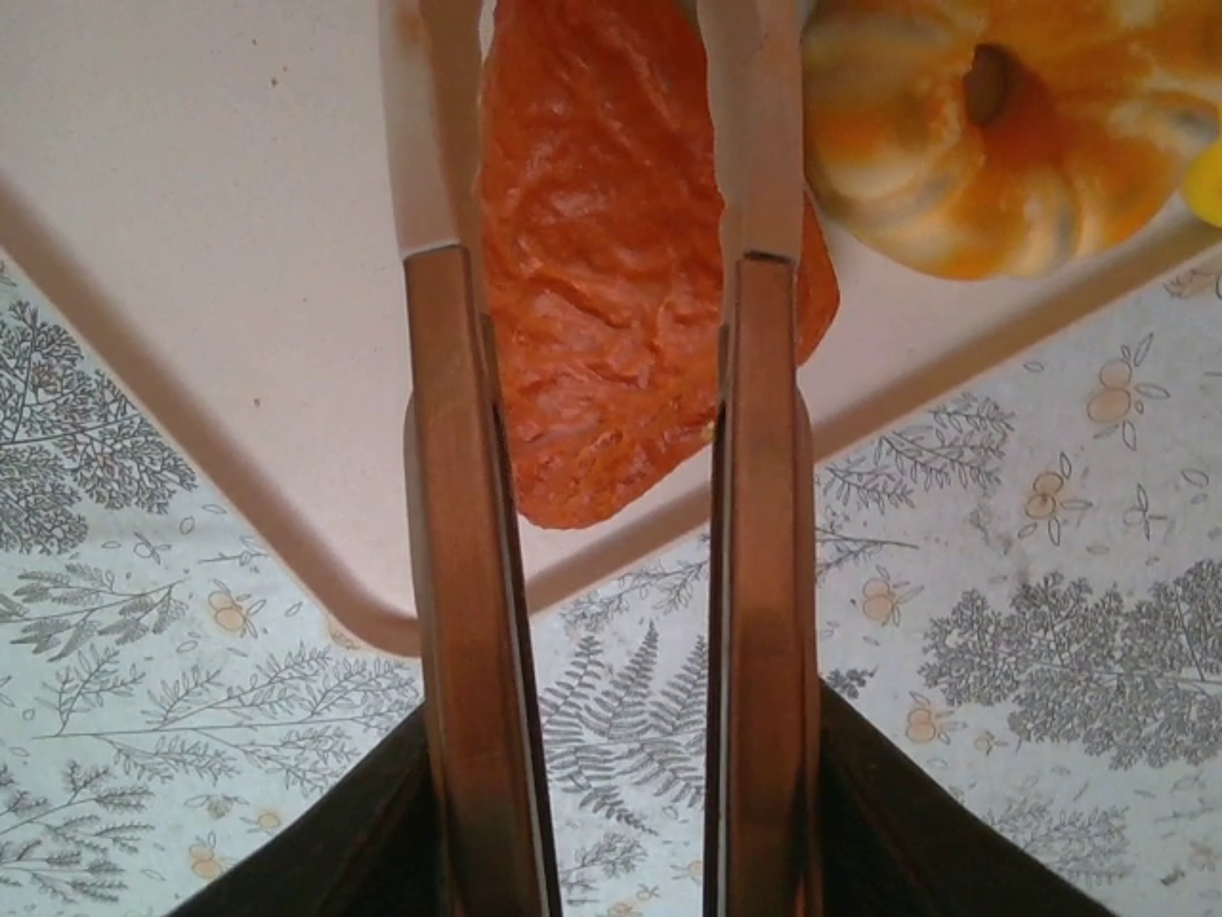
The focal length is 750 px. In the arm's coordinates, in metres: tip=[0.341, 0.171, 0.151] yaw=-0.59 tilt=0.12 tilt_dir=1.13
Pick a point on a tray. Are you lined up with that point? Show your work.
Tray: at (197, 176)
Spot straight below the gripper: (631, 448)
Gap right in the image ≈ -0.117 m
Gap up in the image ≈ 0.071 m
Image right, in the arm's axes = (cos(yaw), sin(yaw)) = (cos(-0.59), sin(-0.59)) = (0.831, -0.556)
Image up, in the arm's axes = (-sin(yaw), cos(yaw)) = (0.556, 0.831)
Move = gap right * image right + gap up * image up = -0.117 * (0.831, -0.556) + 0.071 * (0.556, 0.831) = (-0.058, 0.124) m
Goal = tip + move = (0.341, 0.171) + (-0.058, 0.124) = (0.283, 0.295) m
Length of the move = sqrt((-0.058)^2 + 0.124^2) = 0.137 m
Lined up (within 0.02 m)? 0.137 >= 0.02, so no
